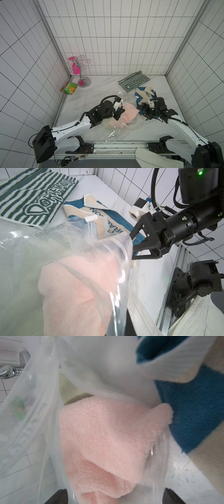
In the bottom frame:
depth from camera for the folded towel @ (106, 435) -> It's roughly 0.158 meters from the lens.
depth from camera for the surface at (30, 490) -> It's roughly 0.656 meters from the lens.
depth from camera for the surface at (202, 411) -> It's roughly 0.117 meters from the lens.
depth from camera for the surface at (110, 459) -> It's roughly 0.163 meters from the lens.
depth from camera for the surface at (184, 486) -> It's roughly 0.154 meters from the lens.
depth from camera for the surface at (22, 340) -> It's roughly 0.600 meters from the lens.
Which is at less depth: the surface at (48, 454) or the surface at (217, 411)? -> The closer one is the surface at (217, 411).
